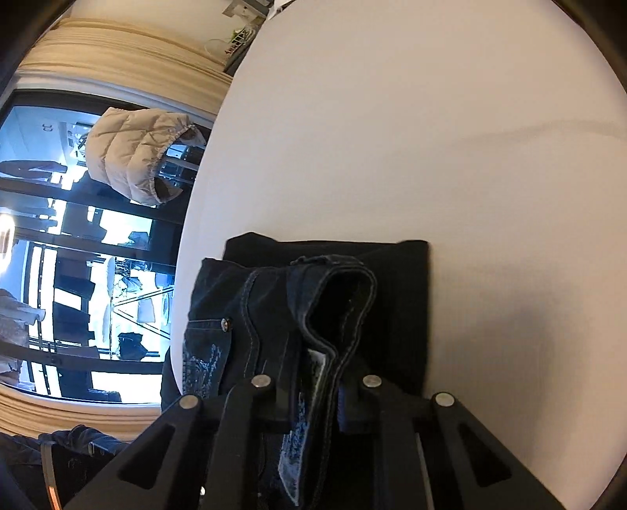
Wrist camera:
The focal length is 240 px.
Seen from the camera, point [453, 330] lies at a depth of 10.7 cm.
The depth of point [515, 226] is 9.0 cm.
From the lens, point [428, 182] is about 12.8 cm away.
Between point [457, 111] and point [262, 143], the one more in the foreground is point [457, 111].
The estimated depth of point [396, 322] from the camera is 12.3 cm.
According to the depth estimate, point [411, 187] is 13.6 cm from the camera.
